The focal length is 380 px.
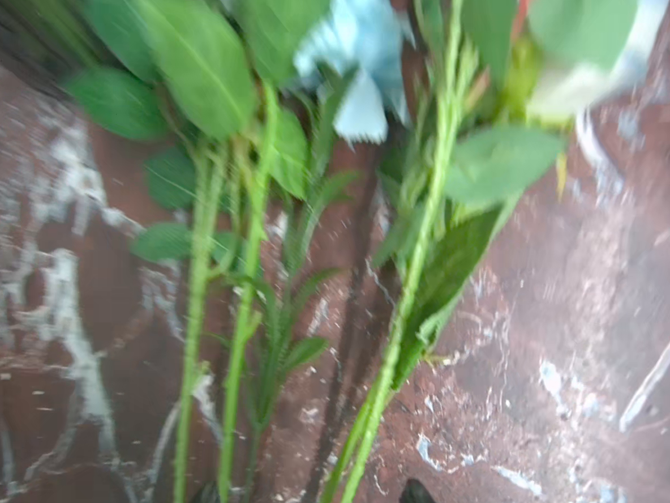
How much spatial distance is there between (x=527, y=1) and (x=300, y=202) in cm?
11.6

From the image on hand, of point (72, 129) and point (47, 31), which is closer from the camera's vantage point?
point (47, 31)

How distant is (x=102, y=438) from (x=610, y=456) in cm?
25.2

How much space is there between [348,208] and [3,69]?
0.798 ft

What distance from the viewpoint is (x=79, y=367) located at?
0.676 feet

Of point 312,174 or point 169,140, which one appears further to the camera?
point 169,140

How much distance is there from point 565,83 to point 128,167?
0.711 feet

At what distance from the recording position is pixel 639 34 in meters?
0.14

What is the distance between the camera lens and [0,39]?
0.17 m

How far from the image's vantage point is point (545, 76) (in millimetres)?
149

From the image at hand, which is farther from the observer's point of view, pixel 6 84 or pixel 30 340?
pixel 6 84

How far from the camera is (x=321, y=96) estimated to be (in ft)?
0.56

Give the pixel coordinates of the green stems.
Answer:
[362, 452]

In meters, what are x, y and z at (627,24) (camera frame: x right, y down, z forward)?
(0.093, -0.067, 0.133)

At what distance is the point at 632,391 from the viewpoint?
171mm

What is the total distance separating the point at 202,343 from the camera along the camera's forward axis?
198 mm

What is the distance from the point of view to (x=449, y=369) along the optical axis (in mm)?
181

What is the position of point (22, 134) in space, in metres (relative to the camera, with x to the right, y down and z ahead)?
(-0.198, -0.069, 0.232)
